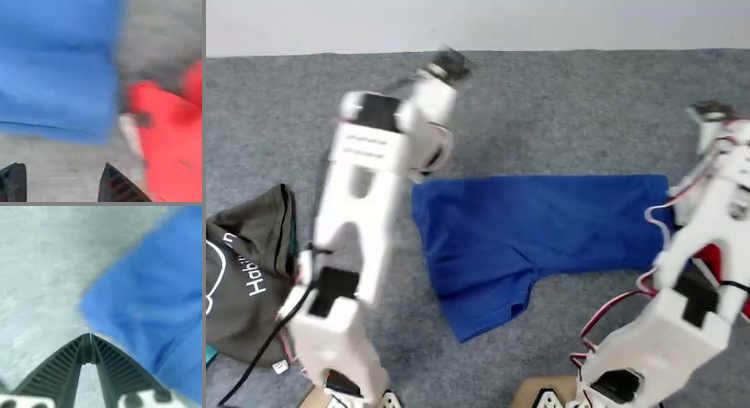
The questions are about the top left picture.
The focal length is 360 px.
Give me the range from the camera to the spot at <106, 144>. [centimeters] Looks like 21.9 cm.
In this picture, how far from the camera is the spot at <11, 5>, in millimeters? The spot at <11, 5> sits about 182 mm away.
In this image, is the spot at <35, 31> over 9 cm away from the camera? Yes.
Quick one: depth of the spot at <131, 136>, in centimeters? Its depth is about 21.0 cm.
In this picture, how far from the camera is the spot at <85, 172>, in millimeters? Maybe 225 mm.
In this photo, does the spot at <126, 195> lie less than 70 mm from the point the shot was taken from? No.
